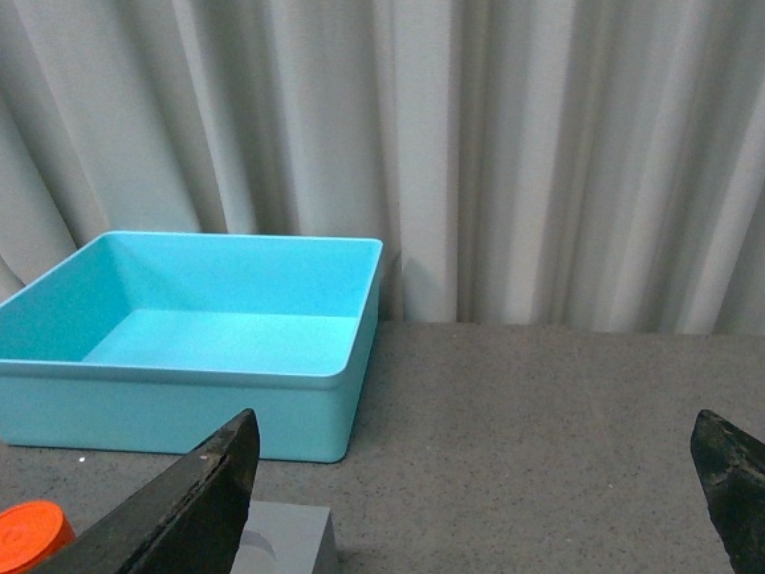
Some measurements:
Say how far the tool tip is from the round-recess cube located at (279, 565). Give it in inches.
About 8.8 in.
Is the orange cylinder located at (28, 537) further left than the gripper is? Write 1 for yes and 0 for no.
1
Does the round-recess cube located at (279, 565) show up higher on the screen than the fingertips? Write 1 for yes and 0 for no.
0.
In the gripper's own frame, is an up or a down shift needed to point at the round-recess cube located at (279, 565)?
Down.
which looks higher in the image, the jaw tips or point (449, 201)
Point (449, 201).
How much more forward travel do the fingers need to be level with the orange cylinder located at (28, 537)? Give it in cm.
Approximately 10.6 cm.
